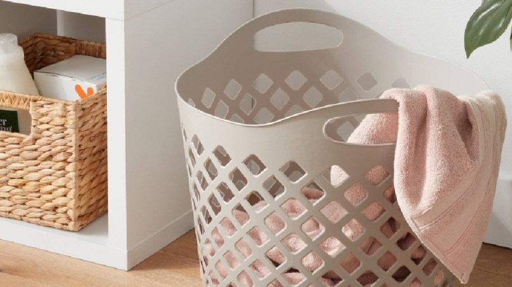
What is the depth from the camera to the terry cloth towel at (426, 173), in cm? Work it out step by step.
Edge pixels: (462, 97), (462, 284)
Actual size parallel to the image plane: about 24.4 cm
Size in the image = 284 - 97 = 187 px
Focal length: about 1460 px
Depth = focal length * actual size / size in the image = 1460 * 24.4 / 187 = 190.5 cm
